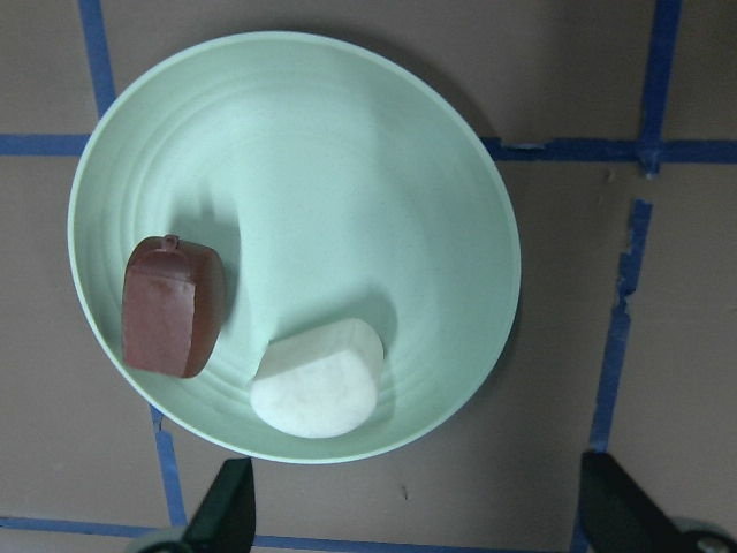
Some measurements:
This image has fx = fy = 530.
The estimated depth of the white bun near (317, 377) from the camera is 23.2 cm.
The white bun near (317, 377) and the brown bun near (173, 305) sit about 6.7 cm from each other.
The distance between the camera and the brown bun near (173, 305) comes out to 22.2 cm.
In the real scene, the point at (58, 30) and the point at (88, 29) are separated by 1.4 cm, point to point.
The point at (557, 424) sits 28.1 cm from the camera.
Going straight from the point at (669, 413) to the point at (493, 433) covers 8.9 cm.
From where the picture was taken, the point at (58, 30) is about 23.0 cm away.
